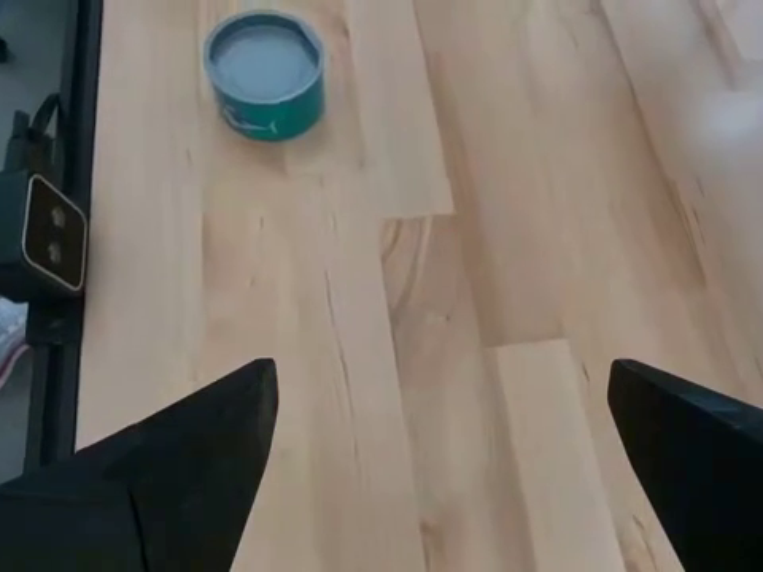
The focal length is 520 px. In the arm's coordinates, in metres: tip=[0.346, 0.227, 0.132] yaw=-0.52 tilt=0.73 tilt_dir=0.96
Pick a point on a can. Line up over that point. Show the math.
Can: at (264, 73)
Spot straight below the gripper: (399, 441)
Gap right in the image ≈ -0.076 m
Gap up in the image ≈ 0.188 m
Image right, in the arm's axes = (cos(yaw), sin(yaw)) = (cos(-0.52), sin(-0.52)) = (0.868, -0.497)
Image up, in the arm's axes = (-sin(yaw), cos(yaw)) = (0.497, 0.868)
Move = gap right · image right + gap up · image up = -0.076 · (0.868, -0.497) + 0.188 · (0.497, 0.868) = (0.027, 0.201) m
Target = tip + move = (0.346, 0.227) + (0.027, 0.201) = (0.373, 0.428) m
Distance to move = √(0.027² + 0.201²) = 0.203 m
Lined up before the move (within 0.02 m)? 0.203 ≥ 0.02, so no
